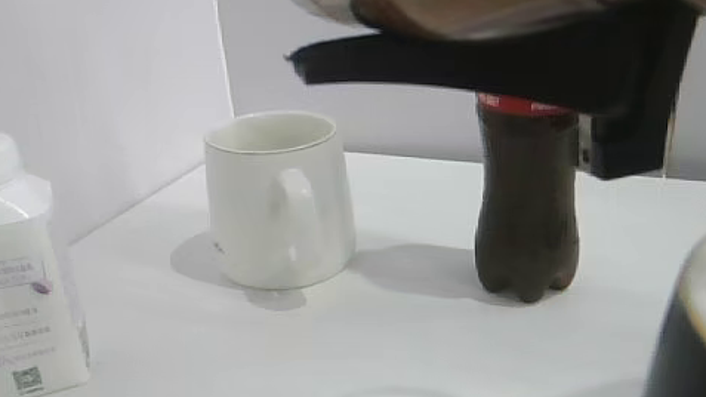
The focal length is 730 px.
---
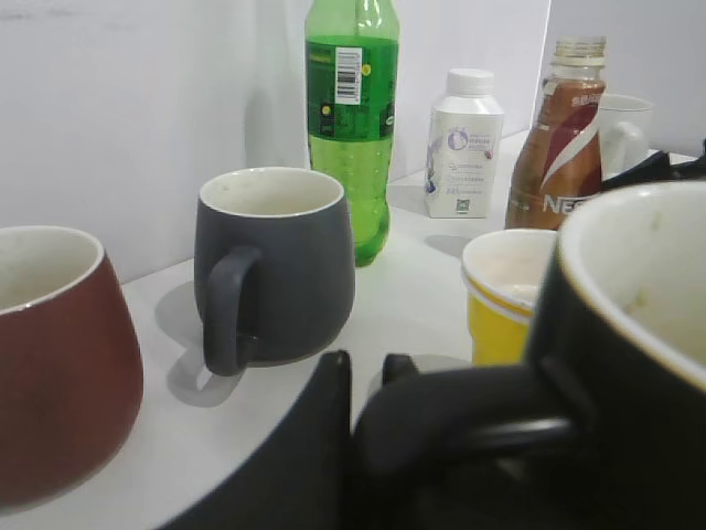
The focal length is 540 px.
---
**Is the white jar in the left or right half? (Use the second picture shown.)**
right

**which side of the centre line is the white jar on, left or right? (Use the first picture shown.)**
left

